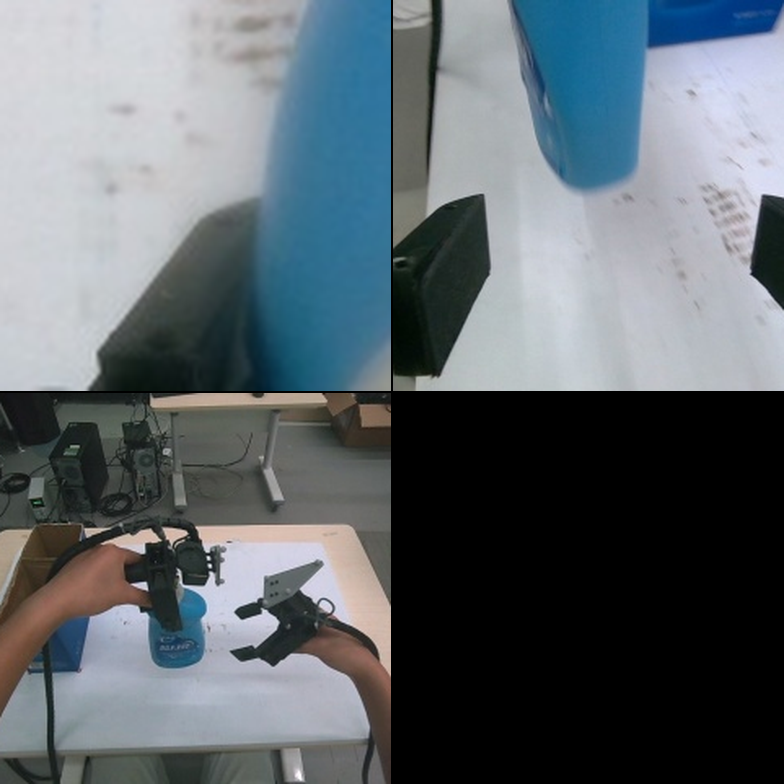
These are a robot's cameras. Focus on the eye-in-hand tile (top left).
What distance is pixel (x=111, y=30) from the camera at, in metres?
~0.347 m
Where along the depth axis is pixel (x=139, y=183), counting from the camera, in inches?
~14.0 in
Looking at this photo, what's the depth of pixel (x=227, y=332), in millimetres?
~84 mm
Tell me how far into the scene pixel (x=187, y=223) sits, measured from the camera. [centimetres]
~34.9 cm
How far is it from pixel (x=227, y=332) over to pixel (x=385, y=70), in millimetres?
~29 mm
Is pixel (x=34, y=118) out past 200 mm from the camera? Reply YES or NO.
YES
